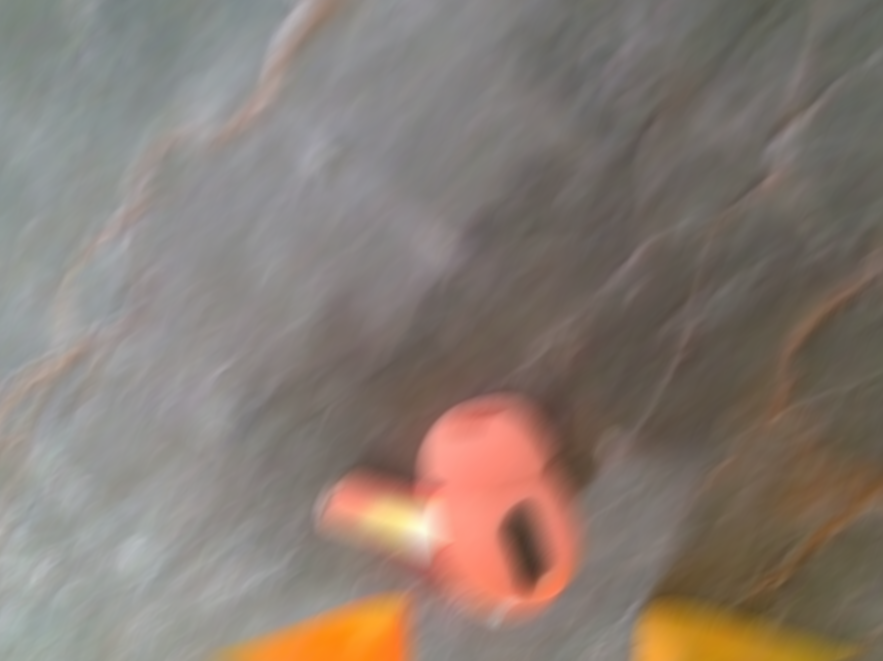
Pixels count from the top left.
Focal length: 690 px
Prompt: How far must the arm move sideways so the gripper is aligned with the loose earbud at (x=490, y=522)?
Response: 0.4 centimeters left

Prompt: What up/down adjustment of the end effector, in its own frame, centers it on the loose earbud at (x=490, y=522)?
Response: 2.4 centimeters up

